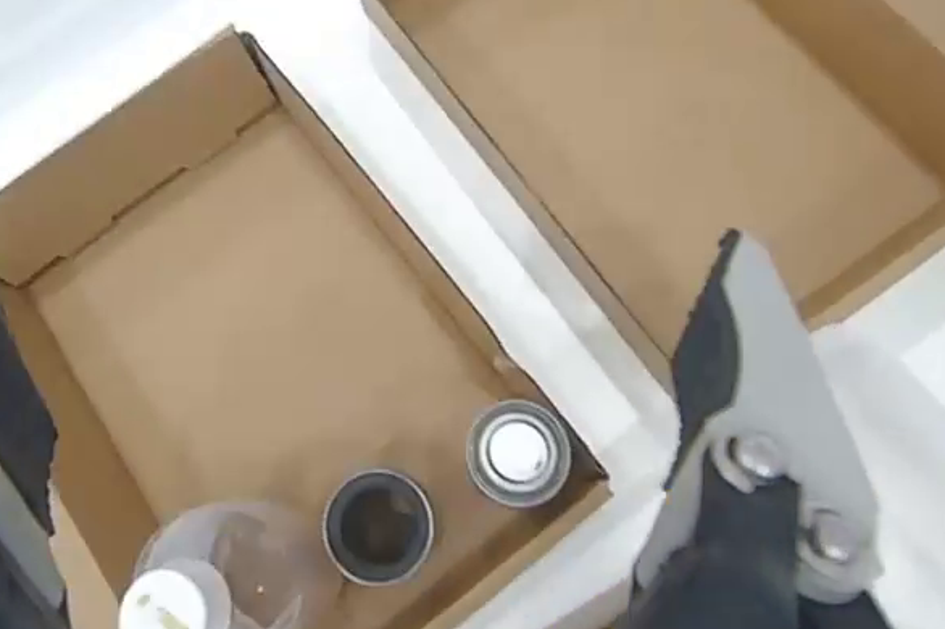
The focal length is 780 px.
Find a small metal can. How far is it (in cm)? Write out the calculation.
Pixel: (516, 454)
Edge pixels: (520, 400), (520, 508)
Size in the image = 508 - 400 = 108 px
Real size: about 4.4 cm
Depth = focal length * real size / size in the image = 780 * 4.4 / 108 = 31.8 cm
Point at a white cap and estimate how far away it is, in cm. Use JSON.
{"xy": [173, 612], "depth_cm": 24.2}
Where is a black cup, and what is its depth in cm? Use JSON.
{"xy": [379, 521], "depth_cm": 36.1}
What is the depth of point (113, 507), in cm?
40.6
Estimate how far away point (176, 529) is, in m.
0.29
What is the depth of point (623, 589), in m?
0.38
